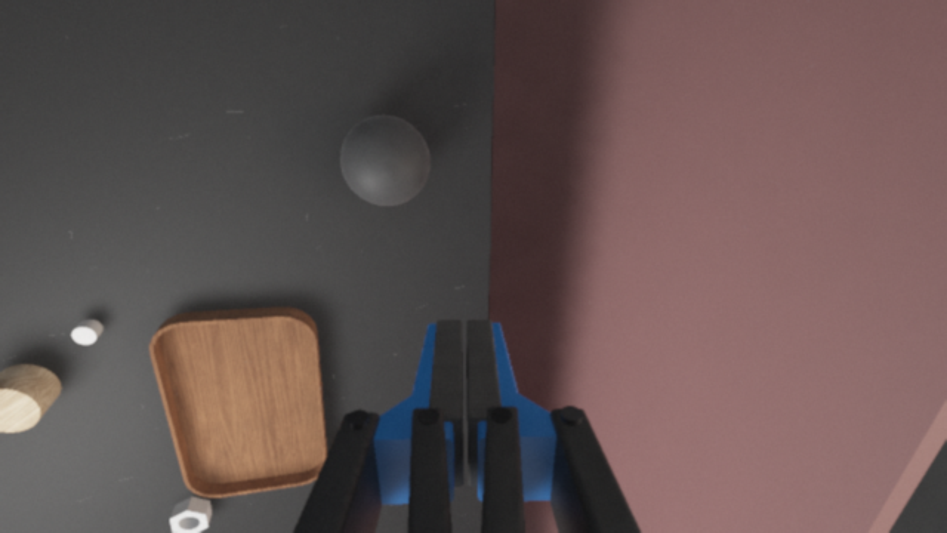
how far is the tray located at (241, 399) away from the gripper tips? Around 384 millimetres.
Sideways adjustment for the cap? 302 millimetres left.
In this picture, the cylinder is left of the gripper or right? Left.
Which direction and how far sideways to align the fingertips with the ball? 53 millimetres left.
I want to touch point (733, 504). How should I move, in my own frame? 230 millimetres right; 269 millimetres down; 147 millimetres forward.
